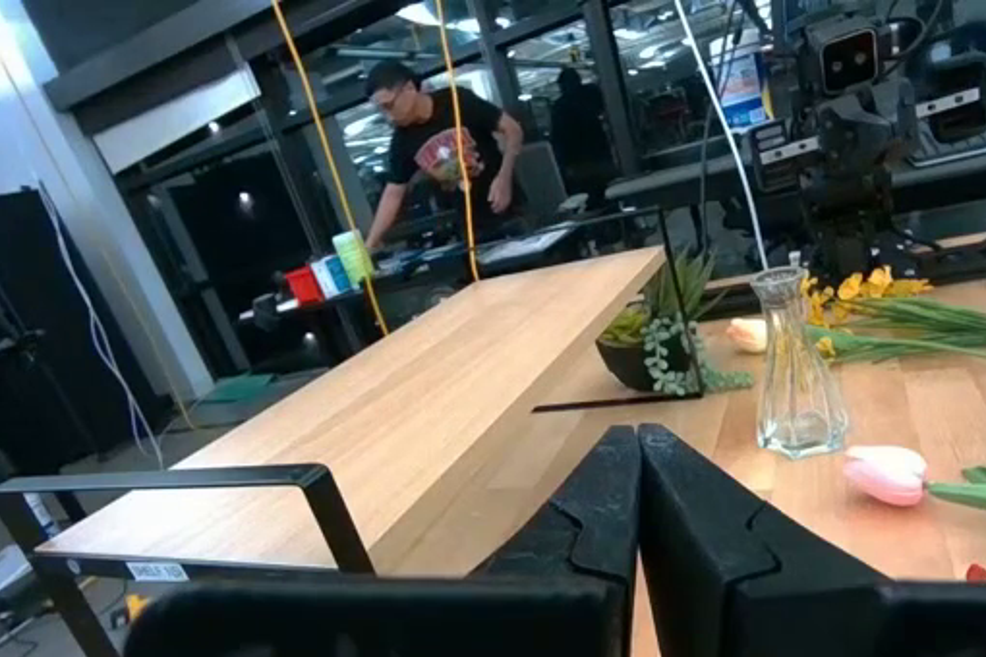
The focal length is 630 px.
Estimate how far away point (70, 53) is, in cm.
356.0
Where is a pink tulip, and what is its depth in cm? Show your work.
Pixel: (884, 470)
Edges: (884, 447), (884, 501)
Size in the image = 501 - 447 = 54 px
Real size ≈ 3.1 cm
Distance from the camera = focal length × real size / size in the image = 630 × 3.1 / 54 = 36.2 cm
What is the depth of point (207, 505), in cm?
27.1
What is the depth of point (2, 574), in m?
2.55
